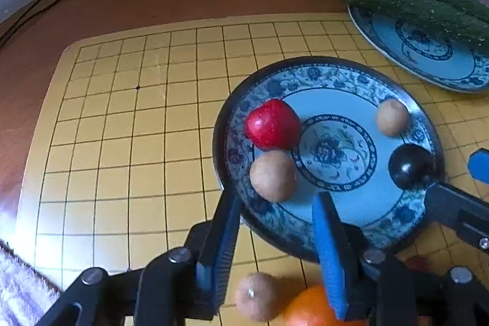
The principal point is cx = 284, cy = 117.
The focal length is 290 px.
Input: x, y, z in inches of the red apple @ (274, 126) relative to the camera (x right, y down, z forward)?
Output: (0.0, 0.1, 6.3)
